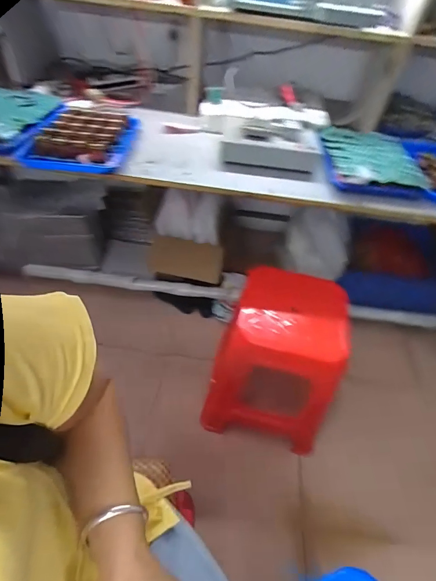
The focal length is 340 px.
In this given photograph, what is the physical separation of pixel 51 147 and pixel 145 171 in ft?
0.840

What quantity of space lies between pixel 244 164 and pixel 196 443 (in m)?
0.896

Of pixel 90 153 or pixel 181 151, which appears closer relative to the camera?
pixel 90 153

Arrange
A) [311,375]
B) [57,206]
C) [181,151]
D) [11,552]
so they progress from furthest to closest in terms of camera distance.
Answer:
[57,206], [181,151], [311,375], [11,552]

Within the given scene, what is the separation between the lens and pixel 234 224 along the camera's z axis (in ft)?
6.195

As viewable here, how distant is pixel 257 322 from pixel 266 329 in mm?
34

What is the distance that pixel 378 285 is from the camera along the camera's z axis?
137.1cm

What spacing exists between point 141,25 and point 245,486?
1742 mm

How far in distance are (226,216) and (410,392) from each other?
1.195 meters

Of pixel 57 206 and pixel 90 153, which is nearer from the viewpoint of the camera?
pixel 90 153

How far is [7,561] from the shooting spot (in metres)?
0.185

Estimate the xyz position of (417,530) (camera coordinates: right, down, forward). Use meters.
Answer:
(0.678, 0.818, 1.145)

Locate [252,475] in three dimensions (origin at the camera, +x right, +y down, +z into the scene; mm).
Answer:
(109, 586, 1065)

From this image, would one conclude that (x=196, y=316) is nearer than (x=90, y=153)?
No

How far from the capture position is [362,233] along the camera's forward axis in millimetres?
1811

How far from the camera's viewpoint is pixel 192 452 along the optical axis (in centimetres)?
111.6

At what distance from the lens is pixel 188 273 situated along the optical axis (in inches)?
74.66

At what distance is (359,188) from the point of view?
2.916 ft

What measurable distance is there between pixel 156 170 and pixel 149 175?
0.040 meters

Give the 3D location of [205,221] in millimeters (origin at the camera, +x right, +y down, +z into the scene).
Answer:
(-54, -298, 1449)

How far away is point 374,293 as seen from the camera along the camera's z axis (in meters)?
1.391

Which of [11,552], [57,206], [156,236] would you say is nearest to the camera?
[11,552]

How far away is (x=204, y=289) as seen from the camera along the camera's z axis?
4.578ft
